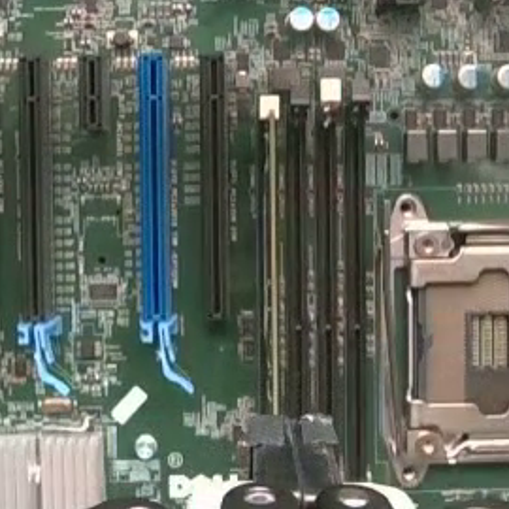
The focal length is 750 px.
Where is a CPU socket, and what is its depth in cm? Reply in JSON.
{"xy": [489, 302], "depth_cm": 25.8}
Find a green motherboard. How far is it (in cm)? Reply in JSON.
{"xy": [36, 29], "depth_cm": 25.7}
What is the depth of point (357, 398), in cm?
25.7
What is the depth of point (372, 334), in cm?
26.0
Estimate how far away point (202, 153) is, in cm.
25.2
